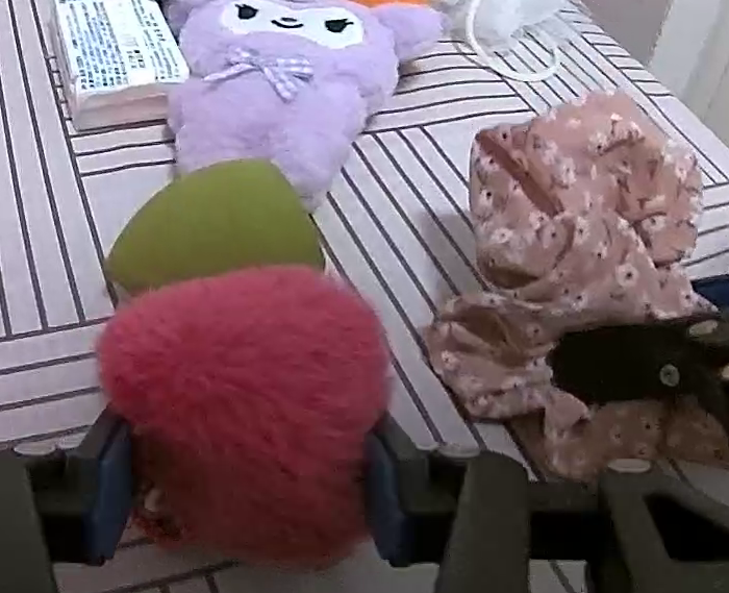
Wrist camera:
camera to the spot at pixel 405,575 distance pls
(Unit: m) 0.167 metres
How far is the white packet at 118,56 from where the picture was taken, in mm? 241 millimetres
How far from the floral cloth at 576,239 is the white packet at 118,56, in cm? 15.9 centimetres
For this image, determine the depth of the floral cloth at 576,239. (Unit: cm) 18.2 centimetres
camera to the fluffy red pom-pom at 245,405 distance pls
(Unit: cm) 12.7 centimetres
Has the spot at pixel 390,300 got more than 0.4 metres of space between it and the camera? no
